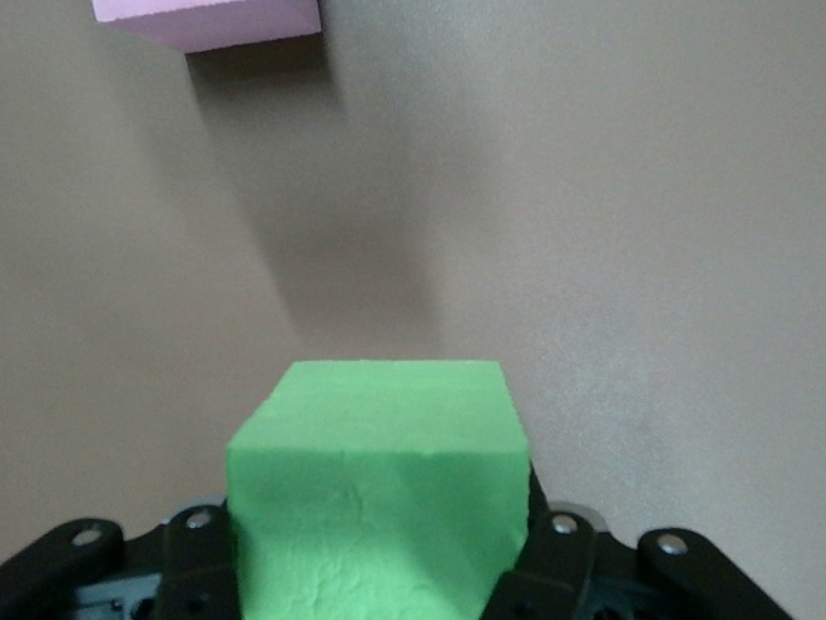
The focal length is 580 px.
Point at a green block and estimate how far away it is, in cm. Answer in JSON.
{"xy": [376, 478], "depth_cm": 10.6}
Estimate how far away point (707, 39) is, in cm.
22.6
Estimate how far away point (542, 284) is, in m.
0.249
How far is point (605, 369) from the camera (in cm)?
25.4
